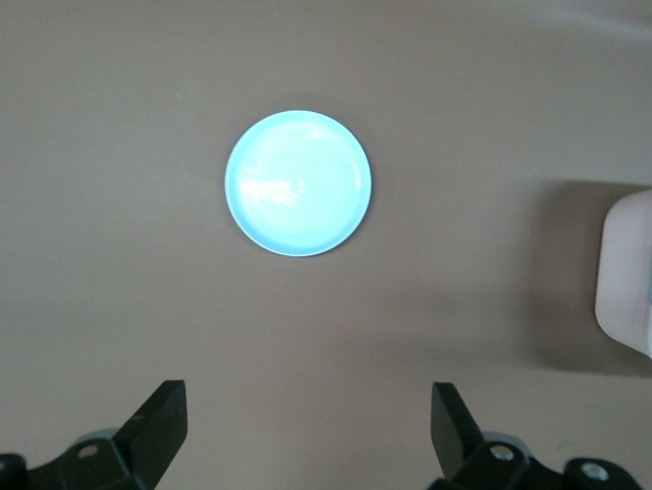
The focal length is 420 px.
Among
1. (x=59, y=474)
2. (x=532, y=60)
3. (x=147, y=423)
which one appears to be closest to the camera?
(x=59, y=474)

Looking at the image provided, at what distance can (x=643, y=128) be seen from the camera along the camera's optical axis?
542mm

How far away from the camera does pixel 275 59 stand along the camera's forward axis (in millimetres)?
546

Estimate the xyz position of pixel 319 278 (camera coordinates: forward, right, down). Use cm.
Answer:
(55.7, -0.9, 4.4)

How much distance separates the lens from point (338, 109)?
548 mm

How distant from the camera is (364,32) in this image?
54.3 cm

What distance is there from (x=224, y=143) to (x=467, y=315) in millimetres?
396

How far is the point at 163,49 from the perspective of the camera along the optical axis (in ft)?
1.800

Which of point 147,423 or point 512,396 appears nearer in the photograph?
point 147,423

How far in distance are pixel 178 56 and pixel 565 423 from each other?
2.355 ft

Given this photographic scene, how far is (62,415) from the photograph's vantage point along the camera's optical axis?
570mm

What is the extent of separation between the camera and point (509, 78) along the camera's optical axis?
21.34 inches

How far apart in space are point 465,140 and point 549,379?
343 mm

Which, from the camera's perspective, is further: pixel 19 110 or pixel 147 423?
pixel 19 110

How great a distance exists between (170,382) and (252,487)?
1.654 feet

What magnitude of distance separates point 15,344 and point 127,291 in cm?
17.0

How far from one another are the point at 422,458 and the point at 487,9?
1.990 ft

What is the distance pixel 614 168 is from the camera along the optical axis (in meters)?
0.544

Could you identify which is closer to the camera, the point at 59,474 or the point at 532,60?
the point at 59,474

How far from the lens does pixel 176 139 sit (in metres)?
0.553

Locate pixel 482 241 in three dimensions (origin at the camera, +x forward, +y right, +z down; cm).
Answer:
(55.1, 20.9, -0.4)

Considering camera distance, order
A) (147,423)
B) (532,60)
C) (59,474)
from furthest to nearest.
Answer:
1. (532,60)
2. (147,423)
3. (59,474)

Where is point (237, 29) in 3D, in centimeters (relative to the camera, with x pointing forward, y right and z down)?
(54.6, -11.6, -28.1)
